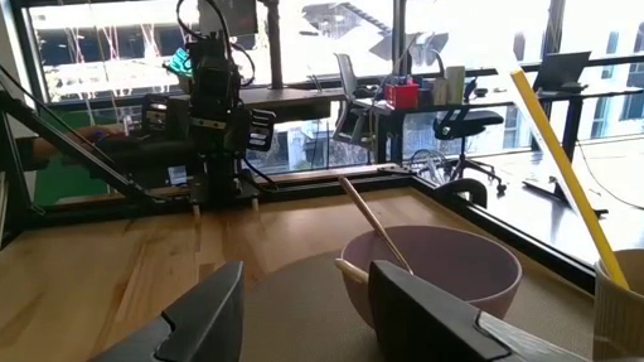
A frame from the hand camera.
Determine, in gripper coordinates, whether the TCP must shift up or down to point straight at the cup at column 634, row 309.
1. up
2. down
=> 2. down
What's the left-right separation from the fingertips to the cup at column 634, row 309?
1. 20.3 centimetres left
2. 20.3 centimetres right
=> 2. 20.3 centimetres right
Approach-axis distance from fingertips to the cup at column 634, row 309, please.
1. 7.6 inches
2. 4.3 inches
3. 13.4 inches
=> 2. 4.3 inches
